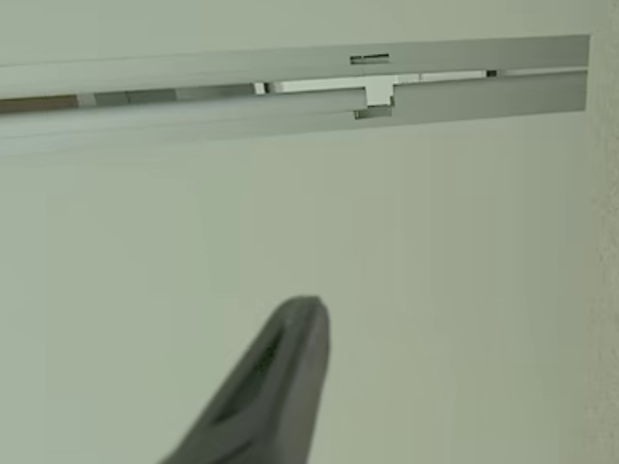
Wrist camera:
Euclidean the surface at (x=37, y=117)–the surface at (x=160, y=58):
13 centimeters.
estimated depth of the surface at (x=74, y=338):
88 centimeters.
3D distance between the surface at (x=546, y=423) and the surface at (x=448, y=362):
16 centimeters.
